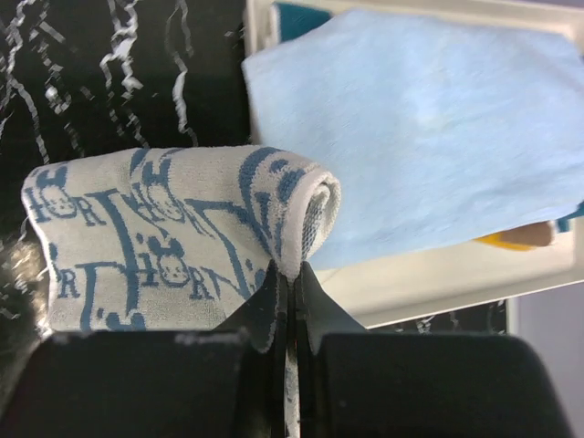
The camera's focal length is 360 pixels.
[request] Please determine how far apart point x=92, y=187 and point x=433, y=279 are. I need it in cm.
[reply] 31.1 cm.
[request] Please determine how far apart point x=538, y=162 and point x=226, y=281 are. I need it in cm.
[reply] 27.3 cm.
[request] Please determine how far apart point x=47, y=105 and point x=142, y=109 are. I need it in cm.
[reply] 6.7 cm.
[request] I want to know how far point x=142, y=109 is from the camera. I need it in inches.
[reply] 11.3 in.
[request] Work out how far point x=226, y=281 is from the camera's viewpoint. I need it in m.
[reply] 0.202 m.
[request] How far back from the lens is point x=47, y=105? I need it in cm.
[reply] 26.7 cm.
